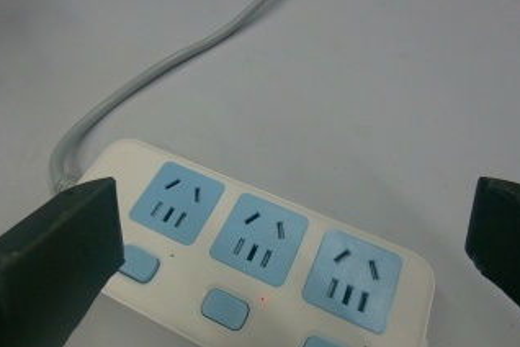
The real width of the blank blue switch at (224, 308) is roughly one centimetre.
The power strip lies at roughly fourteen centimetres from the camera.
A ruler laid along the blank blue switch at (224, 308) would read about two centimetres.
